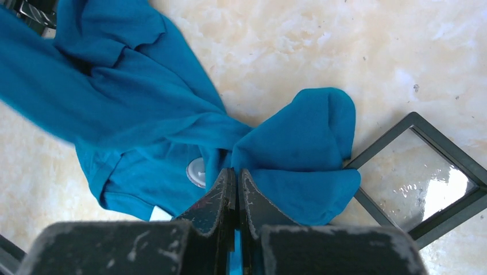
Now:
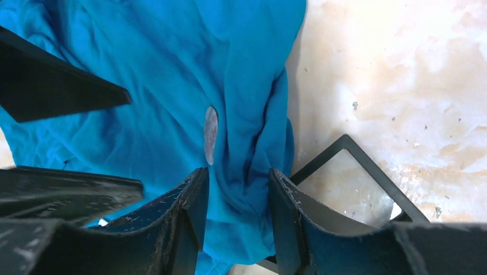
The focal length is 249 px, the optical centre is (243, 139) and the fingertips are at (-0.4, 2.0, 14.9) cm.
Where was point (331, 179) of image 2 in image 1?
[396, 158]
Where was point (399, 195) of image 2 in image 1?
[474, 165]
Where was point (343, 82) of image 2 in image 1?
[403, 67]
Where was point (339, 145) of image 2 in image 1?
[407, 122]
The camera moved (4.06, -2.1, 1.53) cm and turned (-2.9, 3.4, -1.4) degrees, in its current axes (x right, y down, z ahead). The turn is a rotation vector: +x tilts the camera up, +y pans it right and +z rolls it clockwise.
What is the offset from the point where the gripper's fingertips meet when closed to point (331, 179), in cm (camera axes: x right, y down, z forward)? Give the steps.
In image 1: (396, 158)
Lens distortion: small
With the camera's turn undone = (396, 158) rotated by (2.9, -3.4, 1.4) degrees = (376, 148)
Parallax in x = 376 - 331 = 45 px
Pixels from centre = 376 - 243 = 133 px
Depth = (focal length * move right - pixels from centre * move ahead) / parallax = (249 * 4.06 - 133 * 1.53) / 45 = (1010.94 - 203.49) / 45 = 807.45 / 45 = 17.9 cm
Right of the camera = (x - centre x) * depth / focal length = (331 - 243) * 17.9 / 249 = 6.3 cm
Down from the camera = (y - centre y) * depth / focal length = (179 - 139) * 17.9 / 249 = 2.9 cm
From the fingertips = (right, down, depth) - fingertips = (6.3, 2.9, 17.9) - (-0.4, 2.0, 14.9) = (6.7, 0.9, 3.0) cm
Would closing now pinch that exact spot? no
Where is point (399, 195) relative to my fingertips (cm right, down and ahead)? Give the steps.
In image 1: (474, 165)
Lens distortion: small
With the camera's turn undone = (474, 165) rotated by (2.9, -3.4, 1.4) degrees = (446, 156)
Parallax in x = 446 - 399 = 47 px
Pixels from centre = 446 - 243 = 203 px
Depth = (focal length * move right - pixels from centre * move ahead) / parallax = (249 * 4.06 - 203 * 1.53) / 47 = (1010.94 - 310.59) / 47 = 700.35 / 47 = 14.9 cm
Right of the camera = (x - centre x) * depth / focal length = (399 - 243) * 14.9 / 249 = 9.3 cm
Down from the camera = (y - centre y) * depth / focal length = (195 - 139) * 14.9 / 249 = 3.4 cm
From the fingertips = (right, down, depth) - fingertips = (9.3, 3.4, 14.9) - (-0.4, 2.0, 14.9) = (9.7, 1.4, 0.0) cm
Would closing now pinch that exact spot? no
